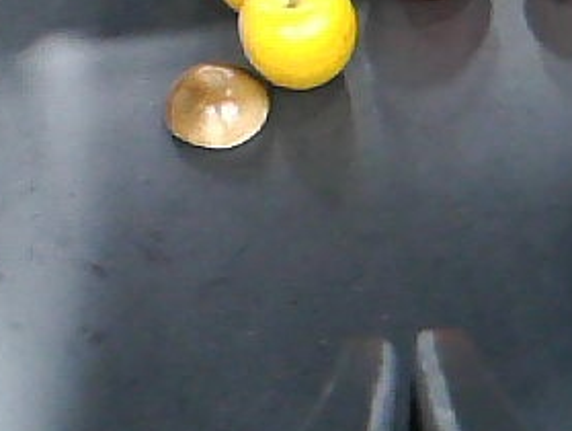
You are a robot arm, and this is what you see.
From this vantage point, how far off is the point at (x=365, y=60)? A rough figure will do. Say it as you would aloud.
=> seventy-three centimetres
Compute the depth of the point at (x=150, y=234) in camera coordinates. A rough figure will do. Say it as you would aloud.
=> sixty-six centimetres
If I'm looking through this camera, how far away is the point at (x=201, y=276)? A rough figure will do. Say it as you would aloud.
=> sixty-three centimetres
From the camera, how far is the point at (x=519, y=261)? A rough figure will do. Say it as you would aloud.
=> sixty centimetres
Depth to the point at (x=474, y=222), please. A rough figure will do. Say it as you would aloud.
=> sixty-two centimetres
